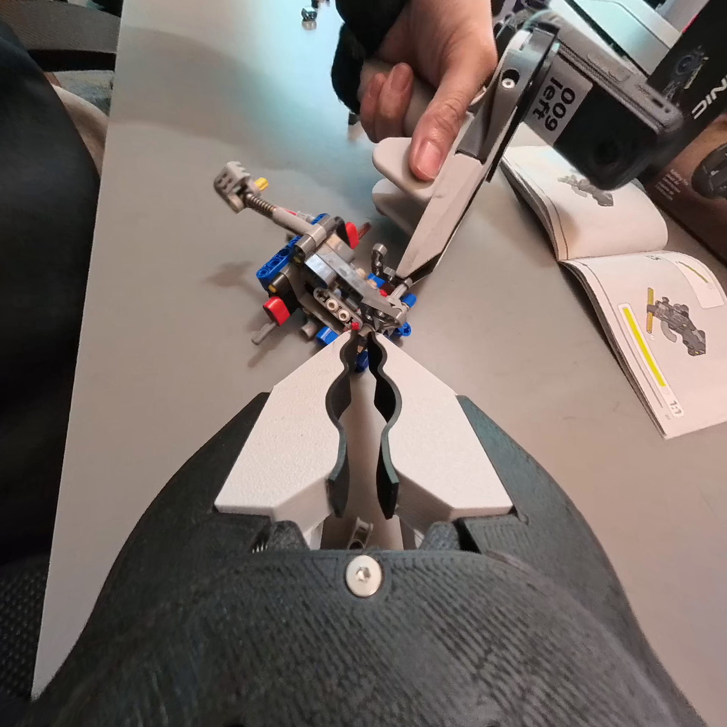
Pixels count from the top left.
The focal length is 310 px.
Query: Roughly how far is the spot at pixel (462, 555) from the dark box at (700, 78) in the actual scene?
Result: 38.8 centimetres
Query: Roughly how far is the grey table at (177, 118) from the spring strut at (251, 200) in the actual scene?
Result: 17.3 centimetres
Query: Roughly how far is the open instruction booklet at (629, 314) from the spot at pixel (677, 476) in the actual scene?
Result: 10.2 centimetres
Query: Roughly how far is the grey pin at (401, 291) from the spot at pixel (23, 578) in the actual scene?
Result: 20.6 centimetres
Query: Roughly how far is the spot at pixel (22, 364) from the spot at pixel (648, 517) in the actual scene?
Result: 31.6 centimetres
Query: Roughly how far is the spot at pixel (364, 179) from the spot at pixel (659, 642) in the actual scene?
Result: 31.8 centimetres
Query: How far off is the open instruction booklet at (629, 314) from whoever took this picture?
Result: 20.6 centimetres
